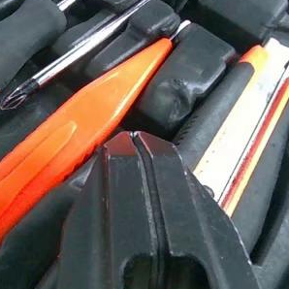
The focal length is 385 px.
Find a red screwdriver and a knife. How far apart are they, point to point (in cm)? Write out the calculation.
Red screwdriver: at (55, 145), depth ~ 11.2 cm
Knife: at (248, 126), depth ~ 12.7 cm
Difference in the image plane ~ 6.3 cm
Depth difference = 12.7 - 11.2 = 1.5 cm
Distance = sqrt(difference in the image plane**2 + depth difference**2) = sqrt(6.3**2 + 1.5**2) = 6.5 cm
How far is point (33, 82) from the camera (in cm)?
12.5
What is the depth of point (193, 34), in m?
0.147
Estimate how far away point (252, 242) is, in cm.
10.7
